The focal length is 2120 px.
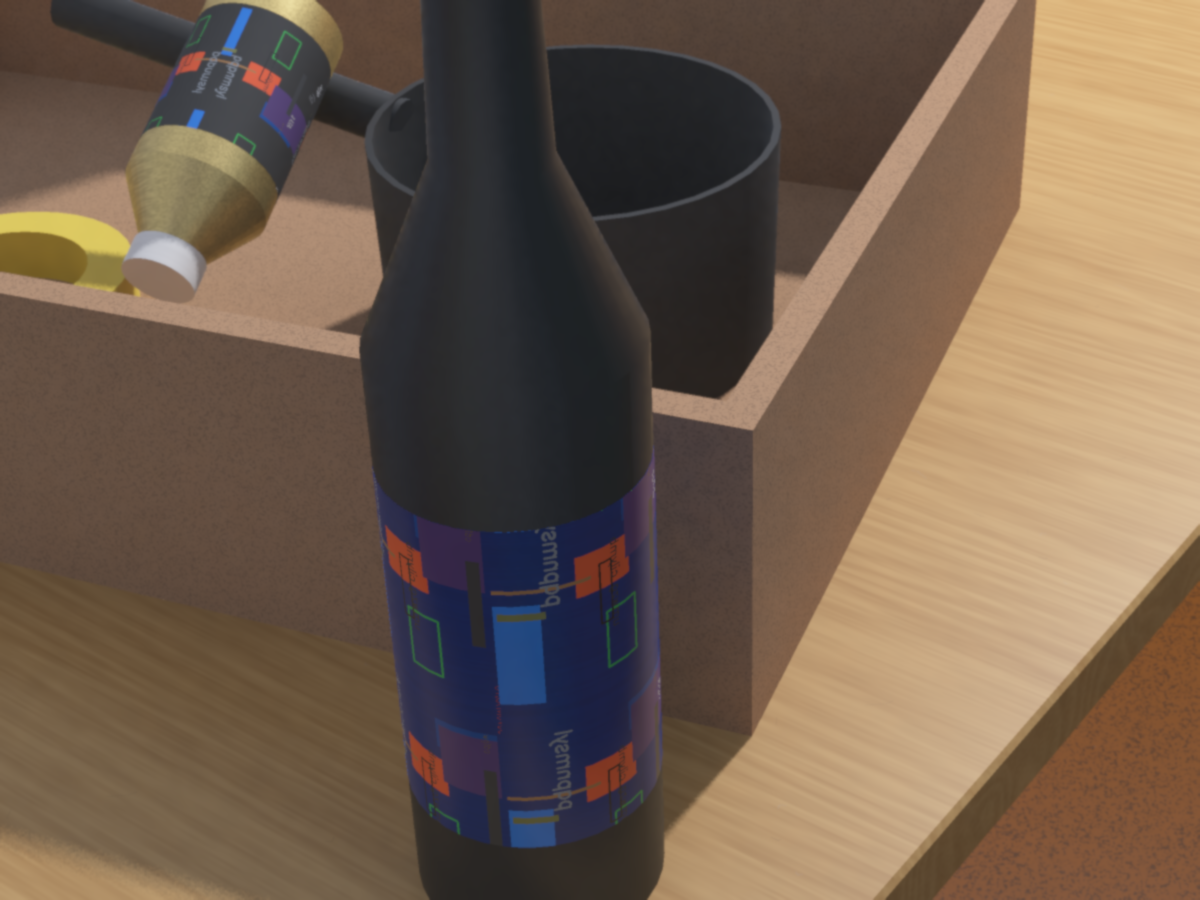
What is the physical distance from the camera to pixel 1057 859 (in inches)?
73.73

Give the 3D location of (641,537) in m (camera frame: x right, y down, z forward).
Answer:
(0.011, 0.023, 0.568)

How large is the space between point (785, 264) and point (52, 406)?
1.177ft

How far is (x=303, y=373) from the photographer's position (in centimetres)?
68.8

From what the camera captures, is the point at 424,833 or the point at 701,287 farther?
the point at 701,287

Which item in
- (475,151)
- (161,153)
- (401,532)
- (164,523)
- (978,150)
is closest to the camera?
(475,151)

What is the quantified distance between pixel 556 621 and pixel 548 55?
43.7cm

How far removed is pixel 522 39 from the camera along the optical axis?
19.56 inches

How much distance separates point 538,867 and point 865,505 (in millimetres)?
247

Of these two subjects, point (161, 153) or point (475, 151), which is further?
point (161, 153)

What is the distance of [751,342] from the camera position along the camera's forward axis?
2.869ft

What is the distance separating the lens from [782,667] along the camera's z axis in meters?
0.721

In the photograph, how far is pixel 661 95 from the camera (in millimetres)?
938

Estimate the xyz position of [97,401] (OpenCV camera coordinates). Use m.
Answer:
(-0.173, -0.017, 0.731)

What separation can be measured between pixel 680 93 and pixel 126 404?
318 millimetres

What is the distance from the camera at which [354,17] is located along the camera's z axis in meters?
1.074

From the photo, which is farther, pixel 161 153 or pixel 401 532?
pixel 161 153

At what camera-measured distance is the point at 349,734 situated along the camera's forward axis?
0.706 m

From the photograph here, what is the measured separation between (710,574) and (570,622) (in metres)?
0.115

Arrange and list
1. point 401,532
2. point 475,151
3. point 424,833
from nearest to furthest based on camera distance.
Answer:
point 475,151 < point 401,532 < point 424,833

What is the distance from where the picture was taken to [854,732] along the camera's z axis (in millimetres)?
698

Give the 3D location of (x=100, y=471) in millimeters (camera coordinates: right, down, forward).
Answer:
(-176, 8, 749)

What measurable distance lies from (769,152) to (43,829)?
37.9cm
